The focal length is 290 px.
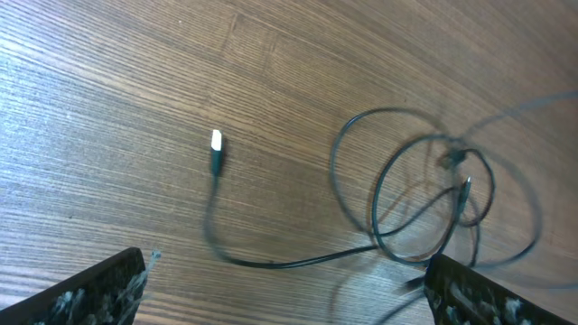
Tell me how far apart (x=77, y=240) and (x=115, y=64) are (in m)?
0.120

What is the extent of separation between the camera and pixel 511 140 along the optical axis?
0.374 metres

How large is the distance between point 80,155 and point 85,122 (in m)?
0.022

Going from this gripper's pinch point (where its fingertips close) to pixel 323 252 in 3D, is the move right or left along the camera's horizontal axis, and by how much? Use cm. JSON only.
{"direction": "right", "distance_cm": 3.1}

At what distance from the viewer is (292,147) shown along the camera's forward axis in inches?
9.83

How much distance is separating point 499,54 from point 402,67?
0.577 ft

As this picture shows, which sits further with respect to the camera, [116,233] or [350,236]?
[350,236]

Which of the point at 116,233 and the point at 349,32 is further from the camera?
the point at 349,32

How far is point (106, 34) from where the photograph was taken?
20.1 centimetres

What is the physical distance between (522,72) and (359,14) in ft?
0.888

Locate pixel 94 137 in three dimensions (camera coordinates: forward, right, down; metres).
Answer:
(0.193, -0.129, -0.017)

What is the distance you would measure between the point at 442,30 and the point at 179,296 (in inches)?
15.00

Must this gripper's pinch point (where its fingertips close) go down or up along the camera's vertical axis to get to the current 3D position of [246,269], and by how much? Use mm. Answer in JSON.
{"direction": "down", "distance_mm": 48}

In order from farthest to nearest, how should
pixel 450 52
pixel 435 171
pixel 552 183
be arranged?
pixel 552 183
pixel 450 52
pixel 435 171

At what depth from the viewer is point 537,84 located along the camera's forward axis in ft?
1.341

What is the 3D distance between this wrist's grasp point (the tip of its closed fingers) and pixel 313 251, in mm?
162

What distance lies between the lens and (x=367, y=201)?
27.6cm

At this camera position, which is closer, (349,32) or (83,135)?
(83,135)

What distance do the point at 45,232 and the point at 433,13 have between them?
41.4 centimetres

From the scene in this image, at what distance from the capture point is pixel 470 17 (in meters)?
0.361

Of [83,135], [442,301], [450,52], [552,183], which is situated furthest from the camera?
[552,183]

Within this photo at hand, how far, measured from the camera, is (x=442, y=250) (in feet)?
1.019

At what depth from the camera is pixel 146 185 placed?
20.3 cm

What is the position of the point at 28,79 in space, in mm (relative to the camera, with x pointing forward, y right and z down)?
(181, -163, -52)

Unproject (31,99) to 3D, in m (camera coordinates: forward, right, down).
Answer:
(0.181, -0.161, -0.040)

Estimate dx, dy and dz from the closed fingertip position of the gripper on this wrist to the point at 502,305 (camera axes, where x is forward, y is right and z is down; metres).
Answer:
(-0.031, 0.048, -0.002)

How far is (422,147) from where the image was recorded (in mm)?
310
